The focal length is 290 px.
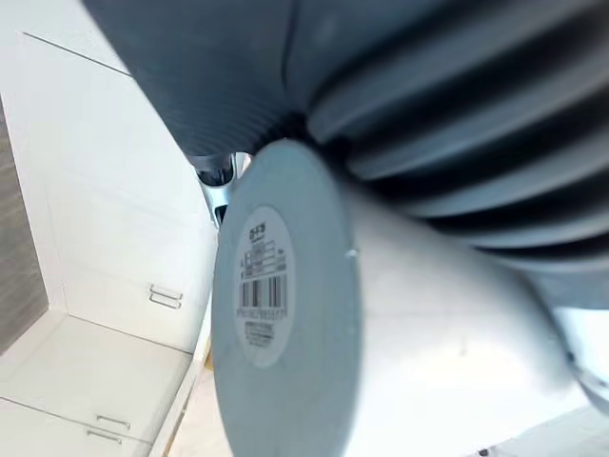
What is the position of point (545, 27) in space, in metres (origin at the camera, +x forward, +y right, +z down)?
(0.043, 0.035, -0.032)

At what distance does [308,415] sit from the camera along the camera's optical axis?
0.207ft

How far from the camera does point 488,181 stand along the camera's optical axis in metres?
0.055

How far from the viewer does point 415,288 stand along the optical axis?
0.200 ft

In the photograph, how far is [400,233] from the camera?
6.3cm

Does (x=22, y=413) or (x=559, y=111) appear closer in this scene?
(x=559, y=111)

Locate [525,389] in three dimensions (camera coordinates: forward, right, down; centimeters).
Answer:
(7.4, 5.5, 3.9)

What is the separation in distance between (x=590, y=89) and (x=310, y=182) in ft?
0.168

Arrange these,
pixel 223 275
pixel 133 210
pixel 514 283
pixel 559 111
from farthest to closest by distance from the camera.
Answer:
1. pixel 133 210
2. pixel 223 275
3. pixel 514 283
4. pixel 559 111

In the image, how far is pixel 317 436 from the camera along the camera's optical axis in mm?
60

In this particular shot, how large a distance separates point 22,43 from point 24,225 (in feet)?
2.061

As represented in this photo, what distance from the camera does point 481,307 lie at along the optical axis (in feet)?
0.218

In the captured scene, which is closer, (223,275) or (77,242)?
(223,275)

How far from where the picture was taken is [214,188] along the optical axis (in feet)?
0.405

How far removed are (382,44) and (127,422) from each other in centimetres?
135.0

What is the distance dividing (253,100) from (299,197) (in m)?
0.026

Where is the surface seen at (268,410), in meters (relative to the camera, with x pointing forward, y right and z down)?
(0.075, -0.011, 0.045)

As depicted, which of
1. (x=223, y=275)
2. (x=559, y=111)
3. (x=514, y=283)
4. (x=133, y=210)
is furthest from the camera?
(x=133, y=210)

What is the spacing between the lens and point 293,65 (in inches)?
2.39

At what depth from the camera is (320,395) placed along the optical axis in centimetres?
6.1

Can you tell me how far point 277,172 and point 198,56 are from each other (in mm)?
31

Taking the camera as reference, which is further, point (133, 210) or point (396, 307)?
point (133, 210)

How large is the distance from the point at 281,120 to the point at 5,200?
49.32 inches
